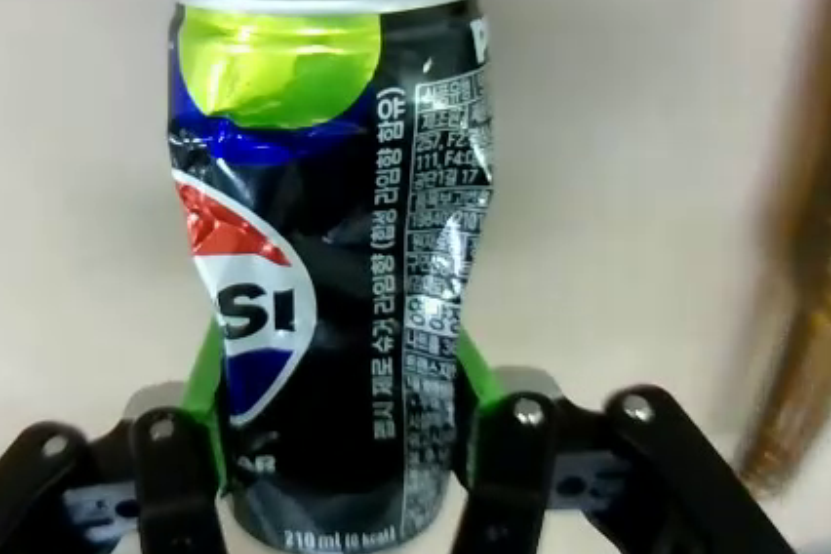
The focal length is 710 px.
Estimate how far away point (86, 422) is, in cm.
22.7
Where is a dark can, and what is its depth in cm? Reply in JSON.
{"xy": [332, 139], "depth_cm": 9.6}
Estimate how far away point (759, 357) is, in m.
0.209
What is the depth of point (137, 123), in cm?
18.9
